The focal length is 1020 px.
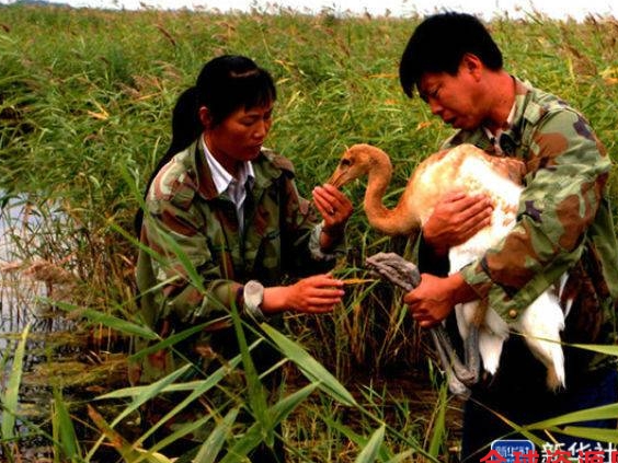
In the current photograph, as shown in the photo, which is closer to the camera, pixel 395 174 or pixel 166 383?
pixel 166 383

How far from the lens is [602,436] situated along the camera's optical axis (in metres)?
2.06

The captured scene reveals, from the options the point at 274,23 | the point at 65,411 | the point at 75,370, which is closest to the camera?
the point at 65,411

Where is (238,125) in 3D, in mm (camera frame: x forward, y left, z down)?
(2920, 202, -304)

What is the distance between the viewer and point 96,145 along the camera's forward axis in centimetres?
569

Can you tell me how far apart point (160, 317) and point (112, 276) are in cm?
264

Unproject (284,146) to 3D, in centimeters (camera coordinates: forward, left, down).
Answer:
(503, 12, -42)

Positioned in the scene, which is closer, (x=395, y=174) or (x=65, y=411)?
(x=65, y=411)

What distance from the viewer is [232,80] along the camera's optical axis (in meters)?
2.93

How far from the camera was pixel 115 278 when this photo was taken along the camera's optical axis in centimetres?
543

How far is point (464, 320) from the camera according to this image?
107 inches

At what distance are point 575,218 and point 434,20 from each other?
0.64m

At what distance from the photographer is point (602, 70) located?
5.43m

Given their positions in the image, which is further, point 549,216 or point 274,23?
point 274,23

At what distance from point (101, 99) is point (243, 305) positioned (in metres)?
5.00

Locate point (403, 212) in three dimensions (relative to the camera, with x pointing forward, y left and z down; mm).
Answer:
(2954, -273, -54)

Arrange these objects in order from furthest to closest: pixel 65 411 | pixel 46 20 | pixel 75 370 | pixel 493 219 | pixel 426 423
pixel 46 20, pixel 75 370, pixel 426 423, pixel 493 219, pixel 65 411

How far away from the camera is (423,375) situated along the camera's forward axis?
4.90 metres

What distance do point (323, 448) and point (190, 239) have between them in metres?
1.56

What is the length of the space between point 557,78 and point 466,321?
2.82 m

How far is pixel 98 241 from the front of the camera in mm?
5613

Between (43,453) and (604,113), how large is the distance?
2.93 metres

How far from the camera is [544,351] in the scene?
2.58 metres
